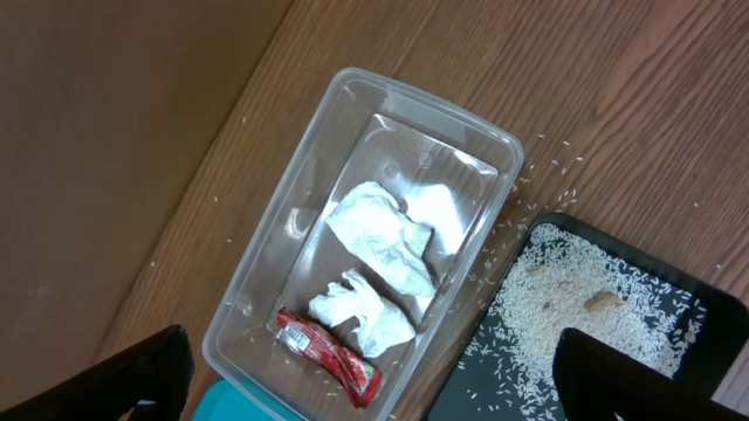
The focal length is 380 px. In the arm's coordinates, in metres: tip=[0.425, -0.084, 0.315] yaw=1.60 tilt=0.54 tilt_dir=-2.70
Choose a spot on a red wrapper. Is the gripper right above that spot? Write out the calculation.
Red wrapper: pixel (302, 335)
Spot straight below the gripper: (444, 260)
Offset right in the image ≈ -0.151 m
Offset up in the image ≈ -0.082 m
Image right, in the arm's axes = (cos(yaw), sin(yaw)) = (cos(1.60), sin(1.60)) = (-0.029, 1.000)
Image up, in the arm's axes = (-sin(yaw), cos(yaw)) = (-1.000, -0.029)
Move = offset right × image right + offset up × image up = -0.151 × (-0.029, 1.000) + (-0.082) × (-1.000, -0.029) = (0.086, -0.149) m
New position = tip + move = (0.425, -0.084) + (0.086, -0.149) = (0.511, -0.233) m
Distance to move = √(0.086² + (-0.149)²) = 0.172 m
Lined up (within 0.02 m)? 0.172 ≥ 0.02, so no
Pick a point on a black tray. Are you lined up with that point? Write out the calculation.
Black tray: pixel (710, 354)
Spot straight below the gripper: (444, 260)
Offset right in the image ≈ 0.230 m
Offset up in the image ≈ -0.077 m
Image right, in the arm's axes = (cos(yaw), sin(yaw)) = (cos(1.60), sin(1.60)) = (-0.029, 1.000)
Image up, in the arm's axes = (-sin(yaw), cos(yaw)) = (-1.000, -0.029)
Move = offset right × image right + offset up × image up = 0.230 × (-0.029, 1.000) + (-0.077) × (-1.000, -0.029) = (0.070, 0.232) m
New position = tip + move = (0.425, -0.084) + (0.070, 0.232) = (0.495, 0.148) m
Distance to move = √(0.070² + 0.232²) = 0.242 m
Lined up (within 0.02 m)? 0.242 ≥ 0.02, so no
